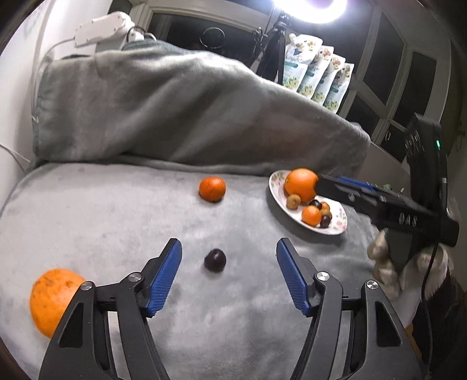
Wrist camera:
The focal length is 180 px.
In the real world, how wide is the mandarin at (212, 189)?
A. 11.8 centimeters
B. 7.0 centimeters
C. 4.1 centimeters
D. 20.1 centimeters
C.
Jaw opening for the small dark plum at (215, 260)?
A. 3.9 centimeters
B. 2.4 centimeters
B.
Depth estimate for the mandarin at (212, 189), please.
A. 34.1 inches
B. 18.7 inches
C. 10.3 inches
C.
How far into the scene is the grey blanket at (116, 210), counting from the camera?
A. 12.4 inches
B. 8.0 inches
B.
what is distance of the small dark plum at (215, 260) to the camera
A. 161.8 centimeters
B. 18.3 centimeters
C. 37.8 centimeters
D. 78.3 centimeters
B.
